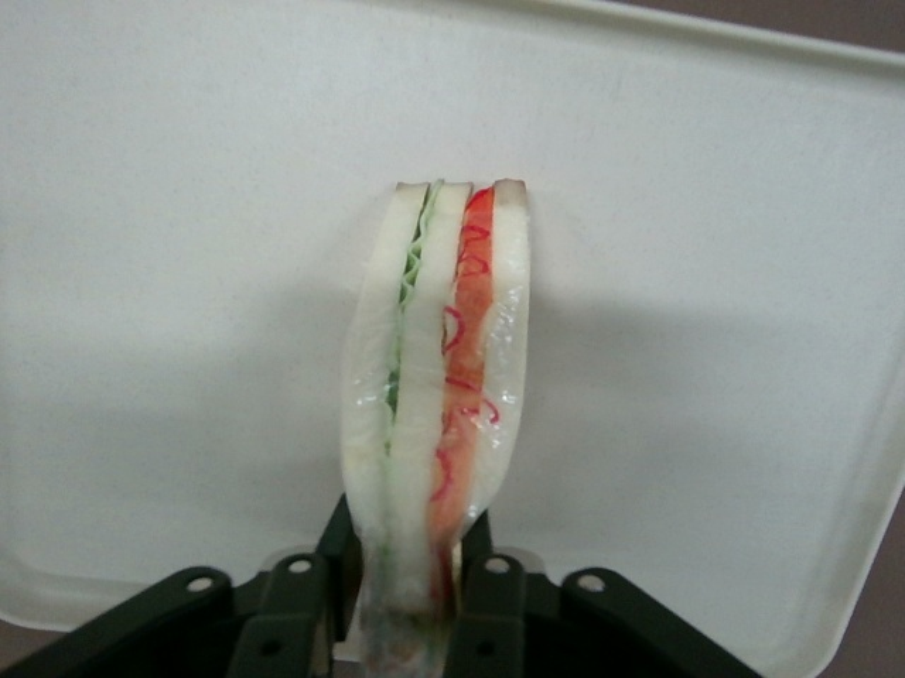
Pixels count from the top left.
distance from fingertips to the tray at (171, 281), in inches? Around 5.0 inches.
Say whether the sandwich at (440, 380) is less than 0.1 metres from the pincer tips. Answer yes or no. Yes.
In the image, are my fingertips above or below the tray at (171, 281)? Below.
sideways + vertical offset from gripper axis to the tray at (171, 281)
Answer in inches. Left by 3.7 inches and up by 2.7 inches.
